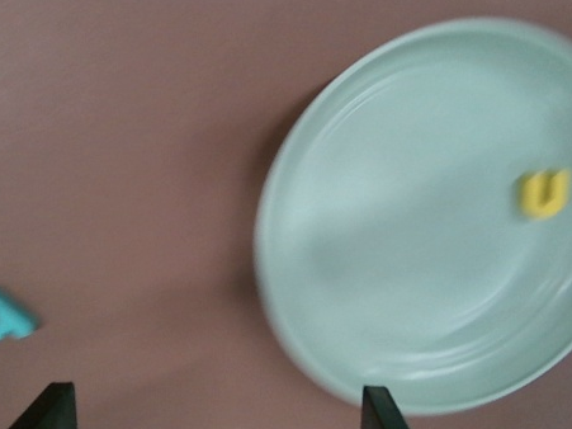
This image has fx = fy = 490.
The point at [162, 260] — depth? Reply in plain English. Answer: 0.244 m, roughly.
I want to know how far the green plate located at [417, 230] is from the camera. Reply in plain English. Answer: 0.263 m.
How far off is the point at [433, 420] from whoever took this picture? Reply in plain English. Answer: Maybe 0.299 m.
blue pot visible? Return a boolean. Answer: False
